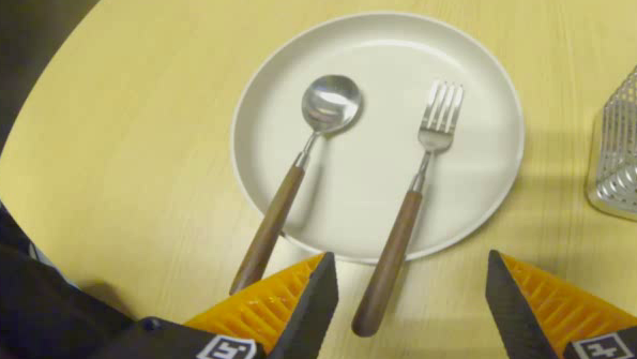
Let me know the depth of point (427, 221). 222mm
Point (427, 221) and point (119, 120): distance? 343mm
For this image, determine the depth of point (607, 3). 245mm
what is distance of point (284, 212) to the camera 211mm
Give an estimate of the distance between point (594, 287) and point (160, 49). 516mm
